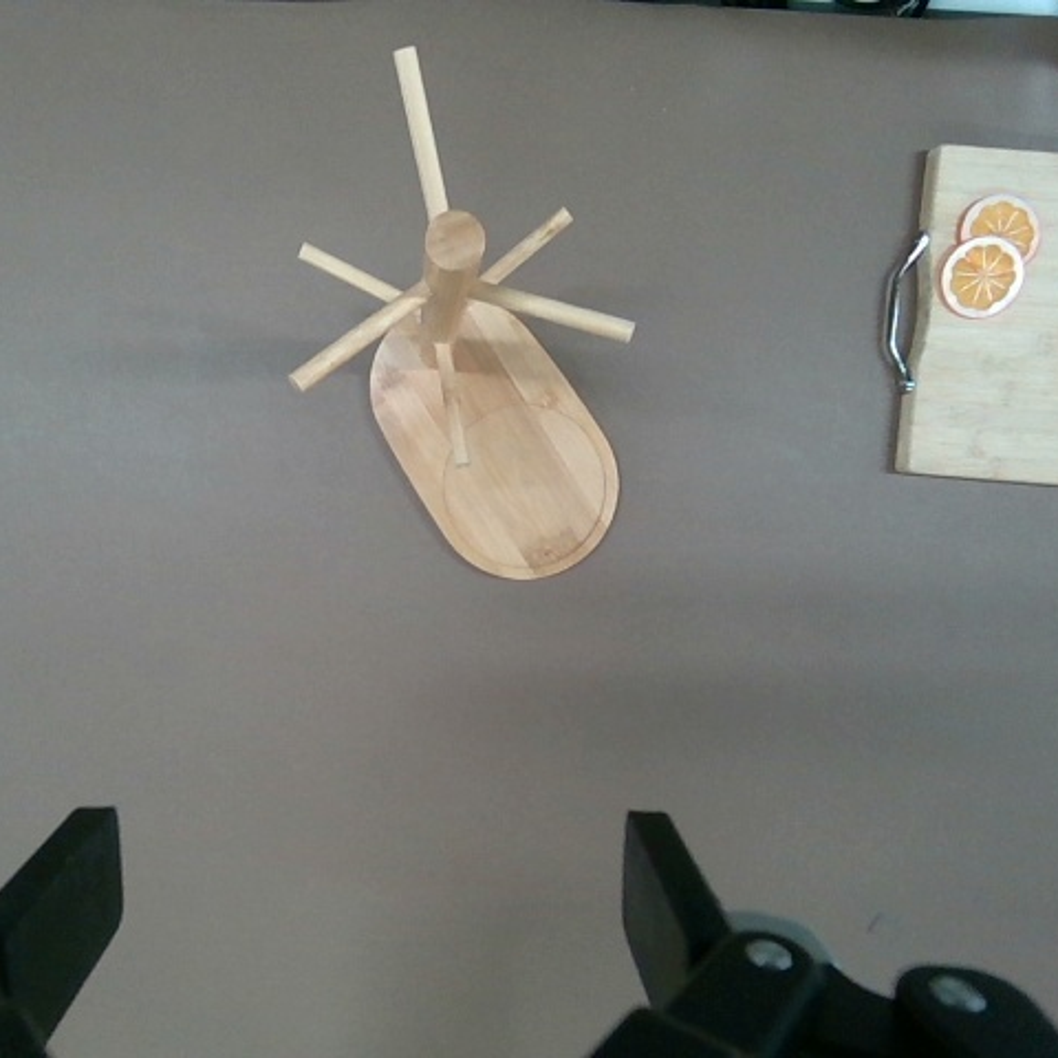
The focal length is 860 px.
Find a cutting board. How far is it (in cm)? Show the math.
Pixel: (999, 408)
Edges: (1009, 479), (1034, 153)
Span in the image = √((1034 - 1009)² + (479 - 153)²) = 327 px
Real span ≈ 23.6 cm
Depth = focal length · real span / span in the image = 860 · 23.6 / 327 = 62.1 cm
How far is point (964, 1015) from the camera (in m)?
0.091
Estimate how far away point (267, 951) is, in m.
0.653
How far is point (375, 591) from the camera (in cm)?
63.8
